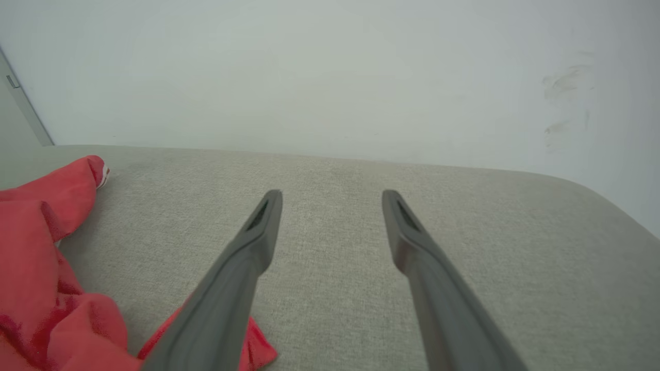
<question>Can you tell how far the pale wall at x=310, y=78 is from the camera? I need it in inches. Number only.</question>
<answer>21.5</answer>
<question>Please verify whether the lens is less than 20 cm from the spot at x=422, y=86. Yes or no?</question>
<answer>No</answer>
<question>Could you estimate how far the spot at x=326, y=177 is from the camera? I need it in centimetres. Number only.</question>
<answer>35.2</answer>
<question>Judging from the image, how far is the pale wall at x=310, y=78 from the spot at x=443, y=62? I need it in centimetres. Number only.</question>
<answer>27.1</answer>
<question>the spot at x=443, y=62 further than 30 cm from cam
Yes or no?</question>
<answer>Yes</answer>
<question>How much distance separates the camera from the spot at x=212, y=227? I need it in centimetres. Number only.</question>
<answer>25.6</answer>
